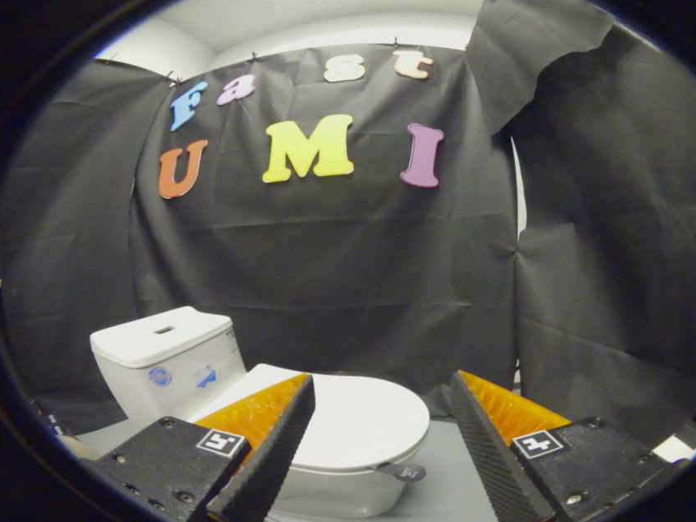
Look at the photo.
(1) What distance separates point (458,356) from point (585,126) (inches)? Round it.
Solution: ~44 inches
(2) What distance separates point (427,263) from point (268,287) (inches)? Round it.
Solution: ~28 inches
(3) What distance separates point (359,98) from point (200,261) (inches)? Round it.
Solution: ~46 inches
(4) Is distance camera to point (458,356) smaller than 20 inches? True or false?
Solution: false
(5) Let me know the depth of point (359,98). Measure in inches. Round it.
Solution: ~41 inches
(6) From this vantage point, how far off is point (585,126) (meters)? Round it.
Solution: ~0.38 meters
